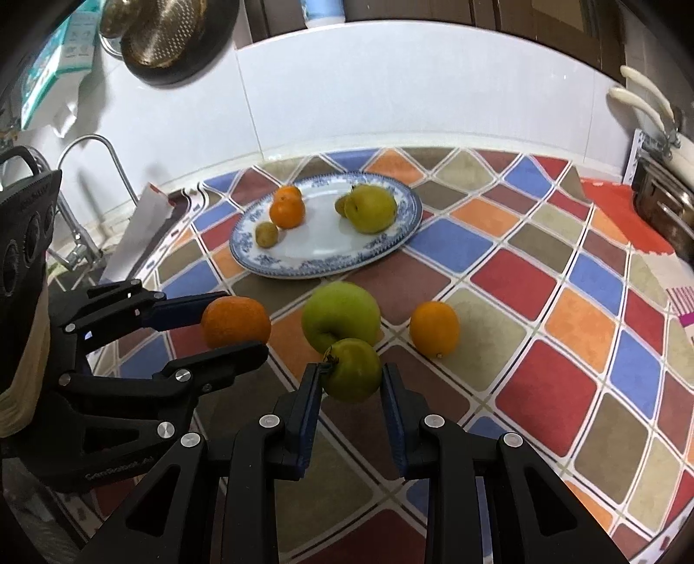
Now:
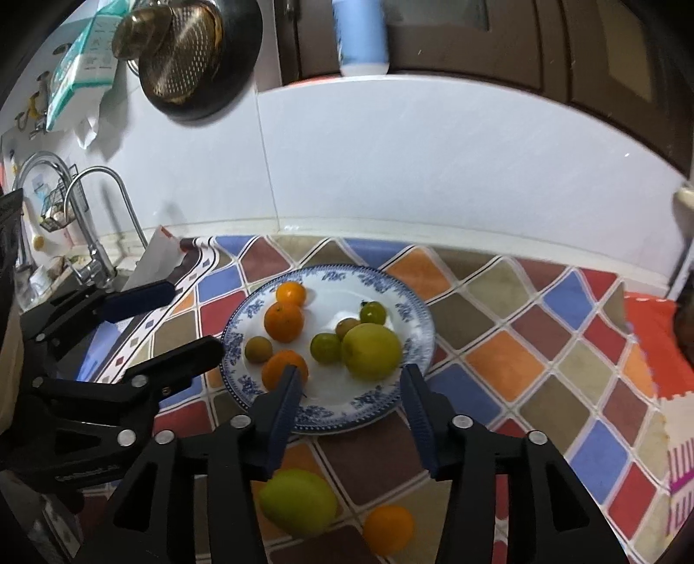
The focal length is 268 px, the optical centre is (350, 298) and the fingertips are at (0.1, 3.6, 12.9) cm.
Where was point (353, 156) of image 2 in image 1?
[323, 87]
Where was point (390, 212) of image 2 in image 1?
[360, 128]
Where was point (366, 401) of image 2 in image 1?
[376, 243]
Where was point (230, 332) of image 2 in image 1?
[237, 234]
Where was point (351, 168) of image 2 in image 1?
[323, 97]
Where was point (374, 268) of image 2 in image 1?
[355, 170]
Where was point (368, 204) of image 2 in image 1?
[341, 125]
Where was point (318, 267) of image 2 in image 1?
[306, 179]
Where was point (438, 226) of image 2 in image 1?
[402, 133]
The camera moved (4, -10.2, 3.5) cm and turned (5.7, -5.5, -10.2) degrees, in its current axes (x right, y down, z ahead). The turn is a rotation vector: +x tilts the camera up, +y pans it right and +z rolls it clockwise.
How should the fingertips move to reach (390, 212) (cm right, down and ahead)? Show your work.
Same point in image 1: (360, 128)
Lens distortion: too large to triangulate
Estimated depth ≈ 32.9 cm
Right of the camera ≈ 5.1 cm
Down from the camera ≈ -10.9 cm
From the fingertips = (right, down, depth) - fingertips = (5.1, -10.9, 32.9) - (0.1, 3.6, 12.9) = (5.0, -14.5, 20.0) cm
Is that point where the fingertips would close? no
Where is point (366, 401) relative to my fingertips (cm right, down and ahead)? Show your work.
Same point in image 1: (376, 243)
Lens distortion: small
With the camera's turn undone = (376, 243) rotated by (-5.7, 5.5, 10.2) degrees = (409, 277)
Disparity in y = 277 - 401 = -124 px
Pixels from centre = 277 - 298 = -21 px
Depth = (focal length × move down - pixels from centre × move ahead) / disparity = (268 × (-10.2) - (-21) × 3.5) / (-124) = (-2733.6 - (-73.5)) / (-124) = -2660.1 / (-124) = 21.5 cm
Right of the camera ≈ 1.3 cm
Down from the camera ≈ 8.7 cm
From the fingertips = (right, down, depth) - fingertips = (1.3, 8.7, 21.5) - (0.1, 3.6, 12.9) = (1.2, 5.1, 8.6) cm
Is that point where the fingertips would close? no
